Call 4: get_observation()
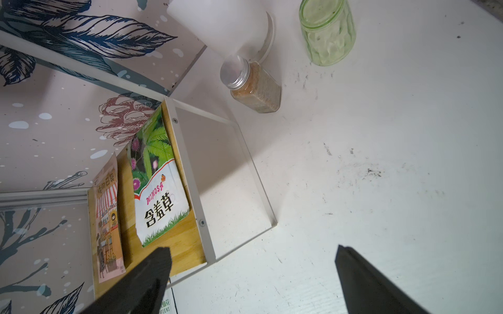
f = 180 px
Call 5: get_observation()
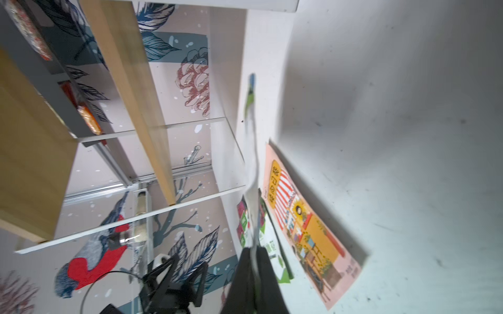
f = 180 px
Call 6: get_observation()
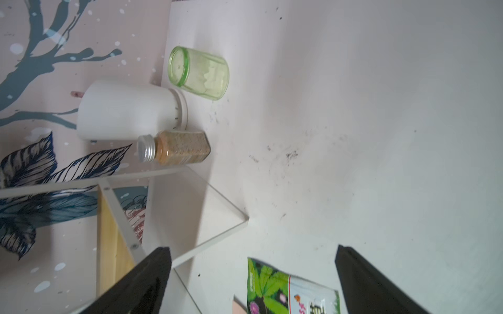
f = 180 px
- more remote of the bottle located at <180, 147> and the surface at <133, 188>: surface at <133, 188>
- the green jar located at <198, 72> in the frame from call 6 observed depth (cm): 27.4
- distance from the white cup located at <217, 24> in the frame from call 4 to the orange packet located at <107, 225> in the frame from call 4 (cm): 34.6
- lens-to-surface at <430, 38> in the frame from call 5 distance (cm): 8.4
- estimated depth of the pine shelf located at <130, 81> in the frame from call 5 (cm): 16.2
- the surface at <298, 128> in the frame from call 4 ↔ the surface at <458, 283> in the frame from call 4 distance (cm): 25.4
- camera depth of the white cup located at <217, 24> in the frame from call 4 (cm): 25.7
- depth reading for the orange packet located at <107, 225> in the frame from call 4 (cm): 29.2
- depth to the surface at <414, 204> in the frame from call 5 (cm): 10.2
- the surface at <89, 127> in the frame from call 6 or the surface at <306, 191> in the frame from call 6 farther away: surface at <89, 127> in the frame from call 6
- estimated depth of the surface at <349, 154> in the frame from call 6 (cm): 19.6
